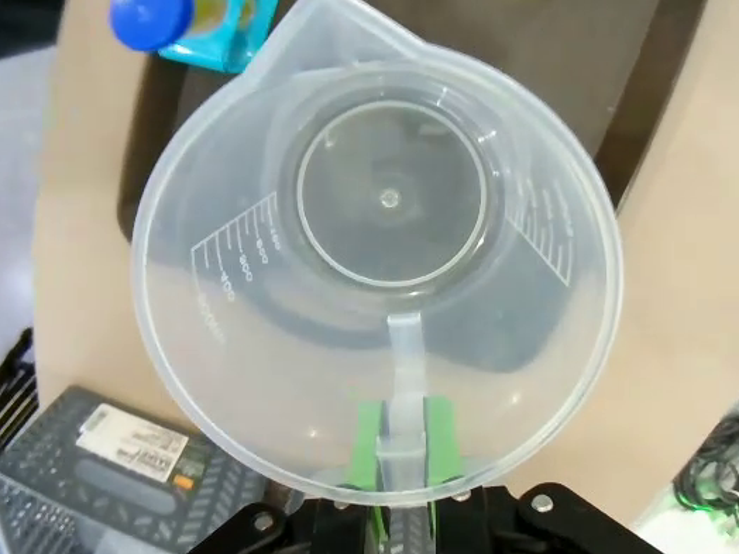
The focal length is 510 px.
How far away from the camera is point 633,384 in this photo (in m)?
0.36

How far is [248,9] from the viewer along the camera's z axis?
0.23 metres

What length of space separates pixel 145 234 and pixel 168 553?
0.911ft

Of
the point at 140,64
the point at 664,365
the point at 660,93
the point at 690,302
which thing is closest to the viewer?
the point at 660,93

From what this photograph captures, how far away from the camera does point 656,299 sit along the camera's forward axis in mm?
330

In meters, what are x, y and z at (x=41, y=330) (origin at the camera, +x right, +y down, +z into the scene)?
(-0.282, 0.044, 0.378)

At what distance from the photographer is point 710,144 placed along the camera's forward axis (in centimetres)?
28.1

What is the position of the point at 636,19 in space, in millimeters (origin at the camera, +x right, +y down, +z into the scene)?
(159, -155, 250)

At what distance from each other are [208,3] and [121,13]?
2.08 inches

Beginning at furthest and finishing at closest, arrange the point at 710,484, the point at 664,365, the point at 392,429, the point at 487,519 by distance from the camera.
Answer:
the point at 710,484, the point at 664,365, the point at 392,429, the point at 487,519

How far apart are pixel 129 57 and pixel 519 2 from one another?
9.43 inches

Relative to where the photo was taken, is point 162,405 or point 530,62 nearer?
point 530,62

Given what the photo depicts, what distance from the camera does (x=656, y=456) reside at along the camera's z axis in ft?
1.29

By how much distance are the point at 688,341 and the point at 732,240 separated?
0.284 ft

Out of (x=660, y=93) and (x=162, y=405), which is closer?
(x=660, y=93)

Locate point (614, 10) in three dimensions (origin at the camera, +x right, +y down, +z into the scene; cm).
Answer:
(14.4, -15.8, 24.9)

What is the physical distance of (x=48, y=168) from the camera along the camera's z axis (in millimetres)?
316

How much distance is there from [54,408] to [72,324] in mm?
74

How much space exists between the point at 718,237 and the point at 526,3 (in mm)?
210

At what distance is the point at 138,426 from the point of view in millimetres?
384

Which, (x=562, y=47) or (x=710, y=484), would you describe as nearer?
(x=562, y=47)

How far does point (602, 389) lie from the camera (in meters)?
0.36

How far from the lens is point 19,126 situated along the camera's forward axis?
1.19 m
